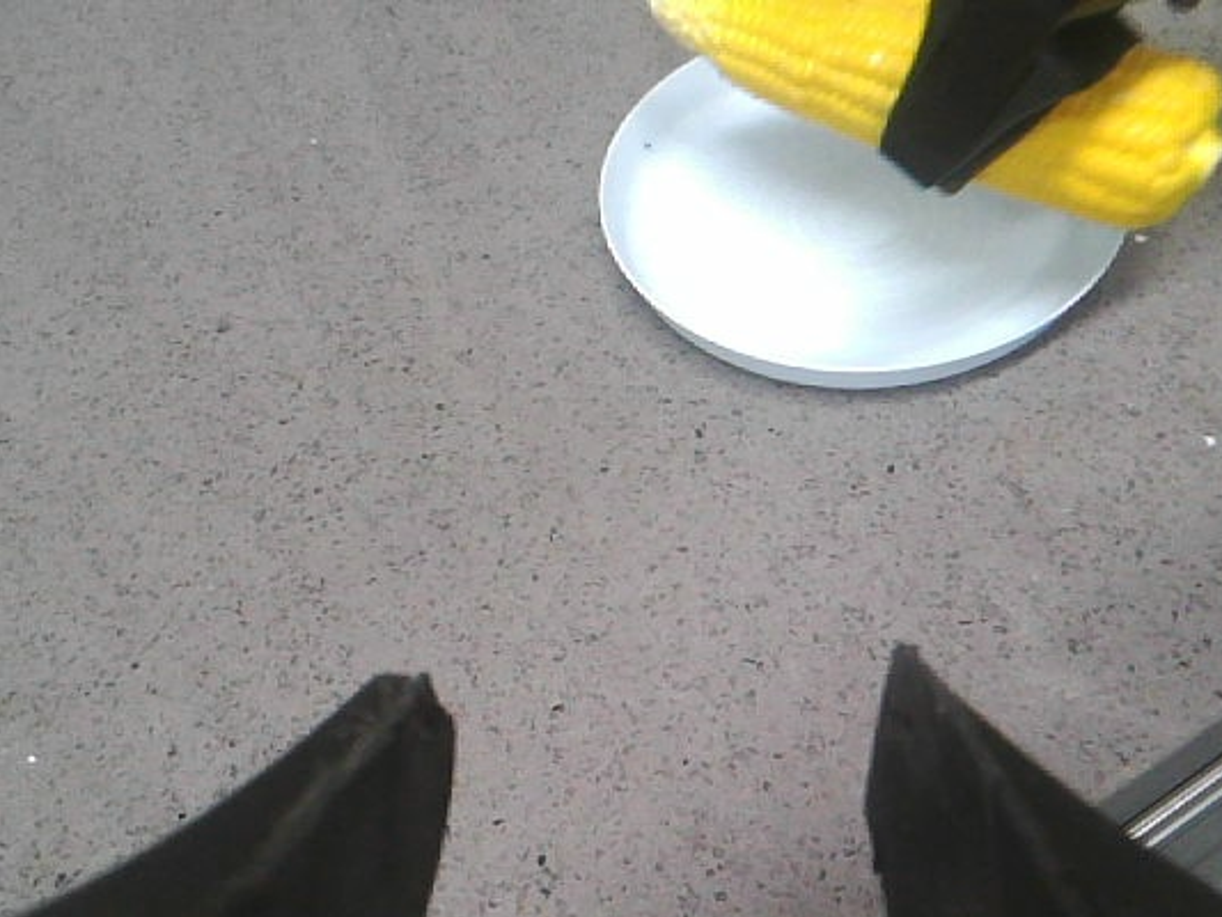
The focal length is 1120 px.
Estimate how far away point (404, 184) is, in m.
0.447
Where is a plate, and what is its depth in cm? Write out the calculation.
Location: (773, 239)
Edges: (604, 165), (1028, 340)
Apparent span = √((1028 − 604)² + (340 − 165)²) = 459 px
Physical span ≈ 16.6 cm
Distance from the camera = focal length × physical span ÷ apparent span = 1120 × 16.6 ÷ 459 = 40.5 cm
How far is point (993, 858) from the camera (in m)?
0.093
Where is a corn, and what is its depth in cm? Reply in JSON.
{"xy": [1124, 150], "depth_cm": 30.9}
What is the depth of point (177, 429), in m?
0.384
